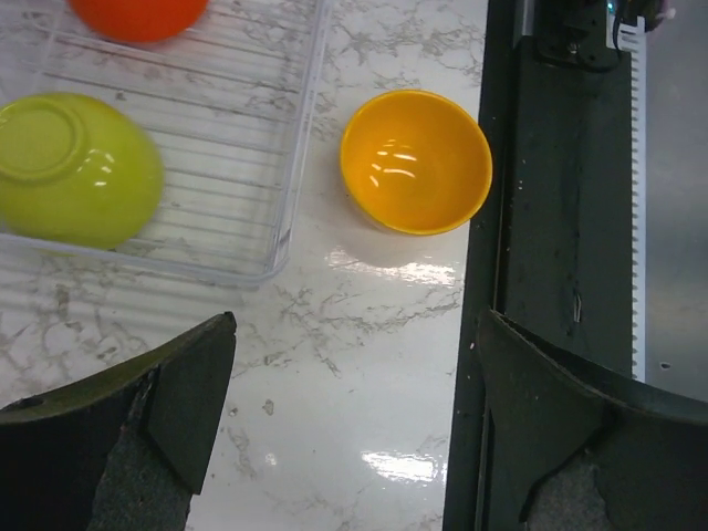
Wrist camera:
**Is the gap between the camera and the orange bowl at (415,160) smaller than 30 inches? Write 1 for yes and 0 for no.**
1

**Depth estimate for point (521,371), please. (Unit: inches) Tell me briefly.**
Looks like 4.2 inches.

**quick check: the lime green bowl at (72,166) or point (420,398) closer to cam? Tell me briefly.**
That would be the lime green bowl at (72,166).

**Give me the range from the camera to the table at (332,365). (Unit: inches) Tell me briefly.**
The depth is 12.9 inches.

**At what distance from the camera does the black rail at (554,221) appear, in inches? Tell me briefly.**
Around 14.7 inches.

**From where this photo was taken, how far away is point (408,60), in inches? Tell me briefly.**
That's 15.4 inches.

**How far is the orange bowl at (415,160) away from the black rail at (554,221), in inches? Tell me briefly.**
roughly 5.3 inches

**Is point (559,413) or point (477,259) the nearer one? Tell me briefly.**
Point (559,413) is the nearer one.

